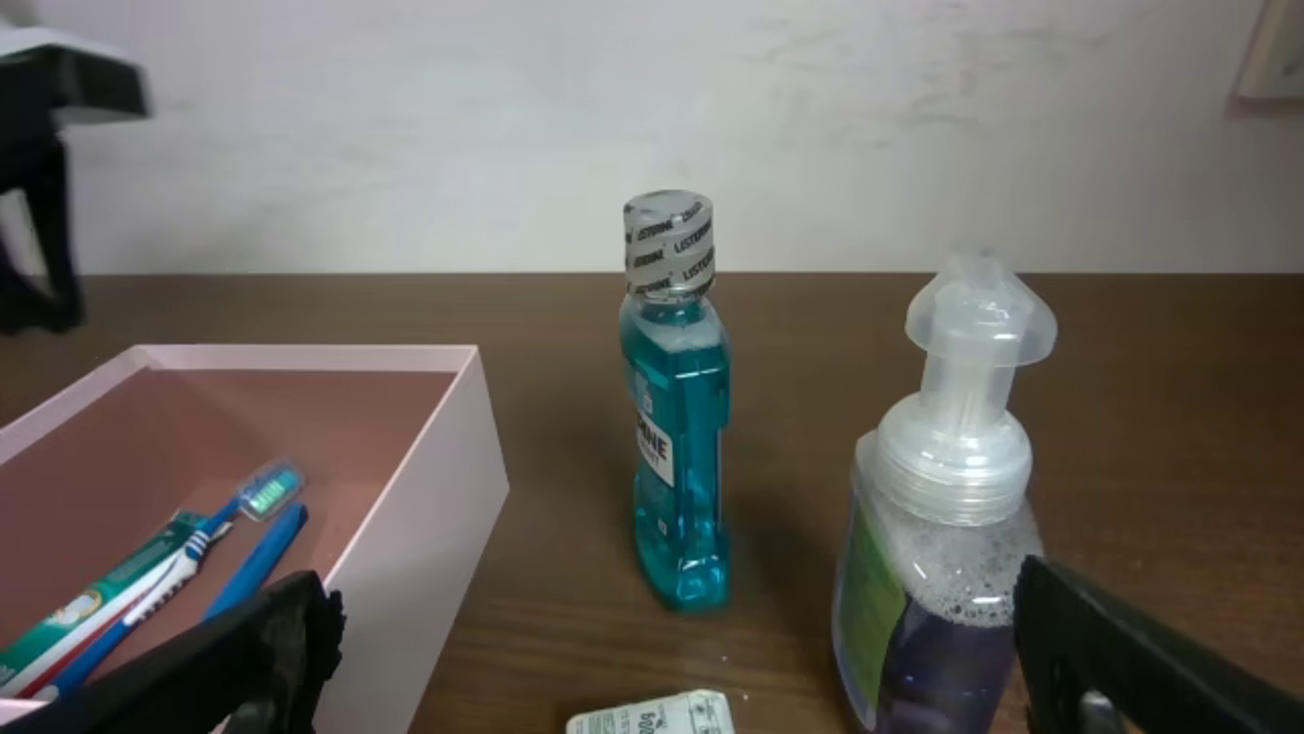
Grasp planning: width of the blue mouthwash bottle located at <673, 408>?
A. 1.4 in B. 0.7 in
A

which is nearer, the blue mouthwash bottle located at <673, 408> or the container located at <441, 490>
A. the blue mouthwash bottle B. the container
A

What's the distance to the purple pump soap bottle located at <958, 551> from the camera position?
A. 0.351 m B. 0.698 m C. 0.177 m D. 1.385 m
C

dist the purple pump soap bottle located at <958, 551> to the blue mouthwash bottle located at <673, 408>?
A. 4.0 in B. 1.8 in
A

